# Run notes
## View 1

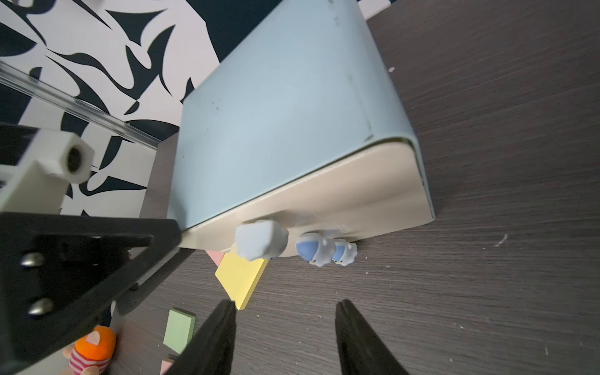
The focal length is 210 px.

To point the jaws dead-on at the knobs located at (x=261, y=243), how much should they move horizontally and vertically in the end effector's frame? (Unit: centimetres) 1.6 centimeters to the left; 1.0 centimeters up
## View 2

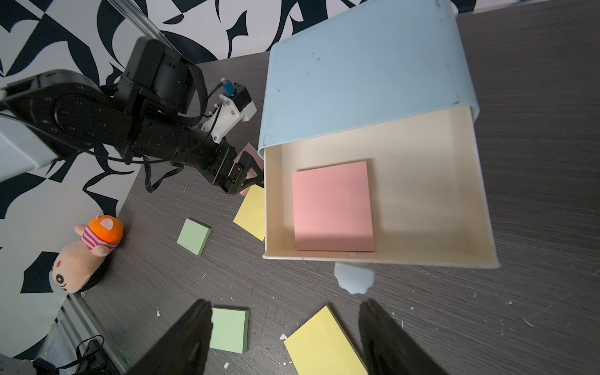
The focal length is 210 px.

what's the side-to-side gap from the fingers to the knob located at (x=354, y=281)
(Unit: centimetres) 4.9 centimeters to the right
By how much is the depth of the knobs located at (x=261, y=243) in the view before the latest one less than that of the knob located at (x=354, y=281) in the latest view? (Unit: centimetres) 4.5 centimeters
